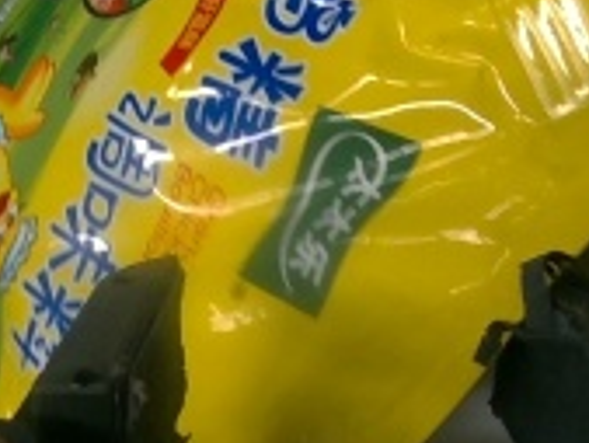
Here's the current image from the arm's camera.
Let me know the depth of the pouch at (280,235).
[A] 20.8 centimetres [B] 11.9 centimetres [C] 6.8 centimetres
[B] 11.9 centimetres
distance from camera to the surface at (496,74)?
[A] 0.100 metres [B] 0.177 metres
[A] 0.100 metres
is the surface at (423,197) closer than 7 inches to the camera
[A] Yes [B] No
[A] Yes
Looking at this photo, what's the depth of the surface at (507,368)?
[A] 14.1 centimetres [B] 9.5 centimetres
[B] 9.5 centimetres
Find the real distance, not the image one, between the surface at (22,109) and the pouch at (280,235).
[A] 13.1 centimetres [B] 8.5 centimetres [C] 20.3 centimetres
[B] 8.5 centimetres
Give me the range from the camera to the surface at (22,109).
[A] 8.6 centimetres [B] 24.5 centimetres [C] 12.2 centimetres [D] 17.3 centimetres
[D] 17.3 centimetres
